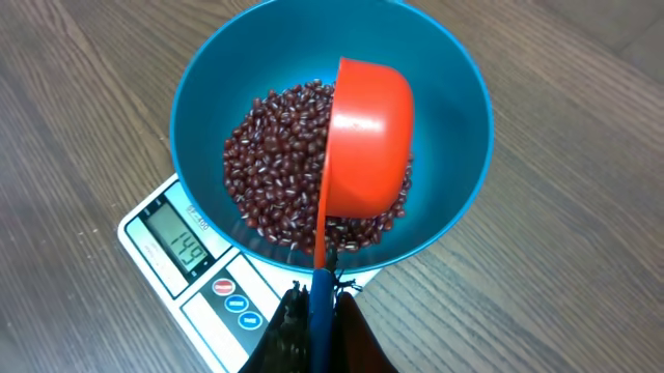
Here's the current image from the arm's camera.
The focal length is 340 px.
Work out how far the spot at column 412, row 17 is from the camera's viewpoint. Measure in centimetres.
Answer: 19.8 centimetres
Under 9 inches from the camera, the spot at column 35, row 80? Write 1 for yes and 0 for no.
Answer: 0
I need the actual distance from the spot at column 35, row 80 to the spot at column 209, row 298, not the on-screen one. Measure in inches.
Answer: 10.4 inches
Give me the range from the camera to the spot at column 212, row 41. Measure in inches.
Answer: 7.5 inches
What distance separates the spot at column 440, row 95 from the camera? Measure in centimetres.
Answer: 21.0 centimetres
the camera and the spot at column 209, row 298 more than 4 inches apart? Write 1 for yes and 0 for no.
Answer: 1
